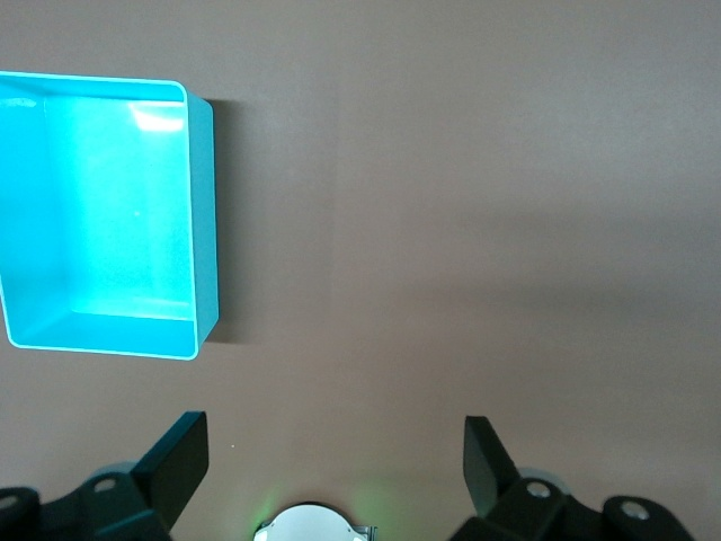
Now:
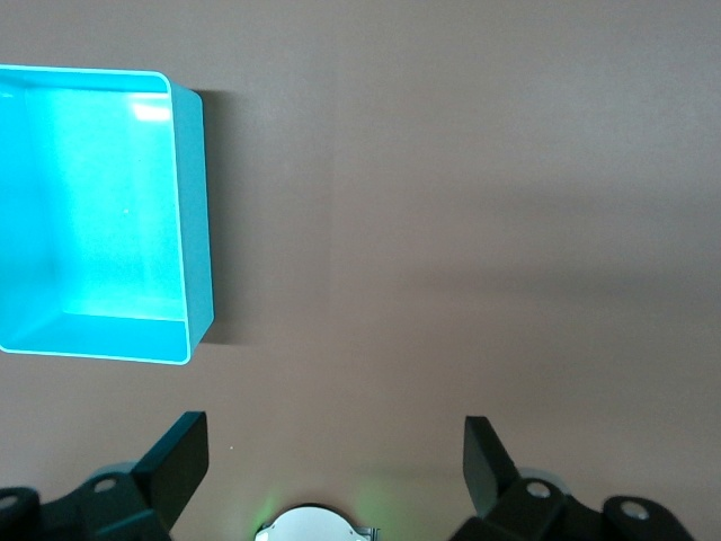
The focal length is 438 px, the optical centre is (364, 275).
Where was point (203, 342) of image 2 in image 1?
[208, 340]
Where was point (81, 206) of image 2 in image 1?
[93, 209]
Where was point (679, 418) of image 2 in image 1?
[665, 416]
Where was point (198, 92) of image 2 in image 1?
[210, 102]
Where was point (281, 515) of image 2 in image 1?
[280, 514]
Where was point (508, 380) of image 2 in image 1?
[502, 379]
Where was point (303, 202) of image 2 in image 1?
[307, 206]
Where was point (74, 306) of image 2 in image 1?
[83, 305]
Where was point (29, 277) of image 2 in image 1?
[42, 276]
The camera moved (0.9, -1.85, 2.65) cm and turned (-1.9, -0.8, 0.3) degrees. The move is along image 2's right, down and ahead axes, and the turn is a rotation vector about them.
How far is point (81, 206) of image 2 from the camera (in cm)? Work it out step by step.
In image 1: (93, 209)
Lens distortion: small
Corrected for the turn = (93, 209) rotated by (1.9, 0.8, -0.3) degrees = (100, 196)
Shift in x = 100 - 81 = 19 px
Pixels from centre = 100 - 364 = -264 px
Depth = (focal length × move right - pixels from centre × move ahead) / shift = (438 × 0.9 - (-264) × 2.65) / 19 = (394.2 - (-699.6)) / 19 = 1093.8 / 19 = 57.6 cm
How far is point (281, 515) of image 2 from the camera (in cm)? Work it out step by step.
In image 1: (280, 514)
Lens distortion: small
Corrected for the turn = (280, 514) rotated by (1.9, 0.8, -0.3) degrees = (289, 495)
Shift in y = 495 - 515 = -20 px
Pixels from centre = 495 - 275 = 220 px
Depth = (focal length × move down - pixels from centre × move ahead) / shift = (438 × (-1.85) - 220 × 2.65) / (-20) = (-810.3 - 583) / (-20) = -1393.3 / (-20) = 69.7 cm
